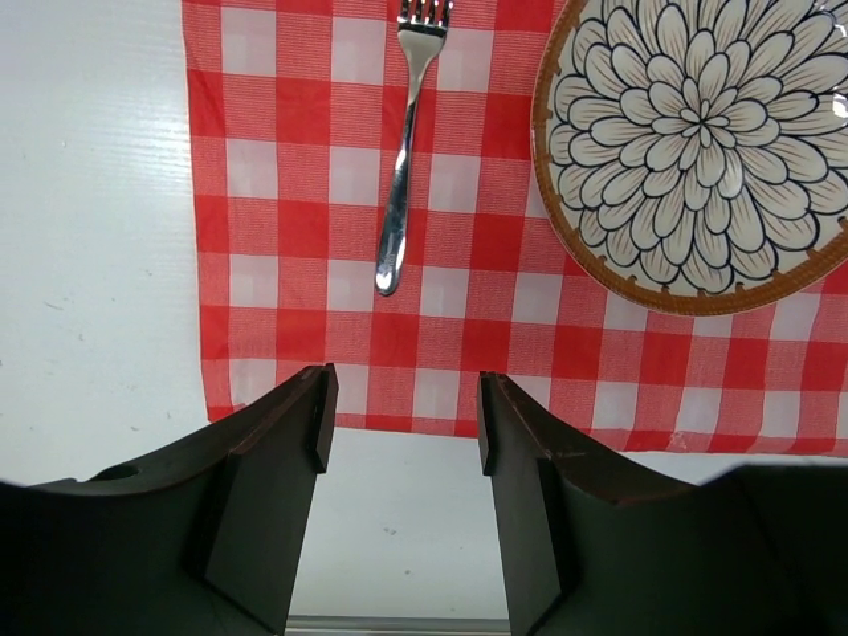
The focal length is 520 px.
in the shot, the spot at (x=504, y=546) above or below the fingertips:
Below
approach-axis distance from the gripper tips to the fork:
21 cm
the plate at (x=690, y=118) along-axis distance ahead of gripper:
19 cm
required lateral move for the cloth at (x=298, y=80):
Left
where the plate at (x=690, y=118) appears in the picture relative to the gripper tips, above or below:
Above
